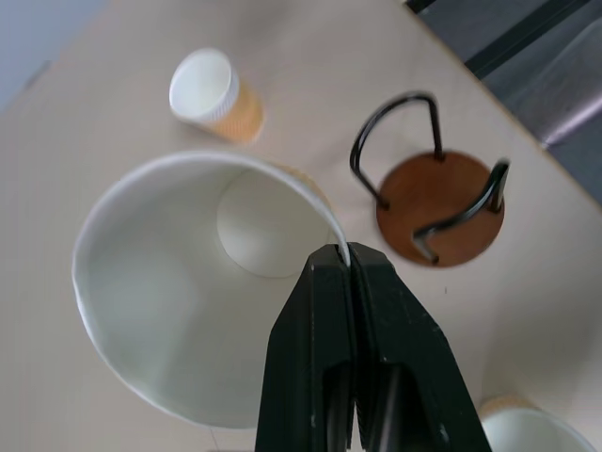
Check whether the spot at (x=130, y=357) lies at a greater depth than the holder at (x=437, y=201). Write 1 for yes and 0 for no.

0

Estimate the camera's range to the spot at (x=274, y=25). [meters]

0.418 meters

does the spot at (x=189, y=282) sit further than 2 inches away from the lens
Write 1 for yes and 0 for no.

1

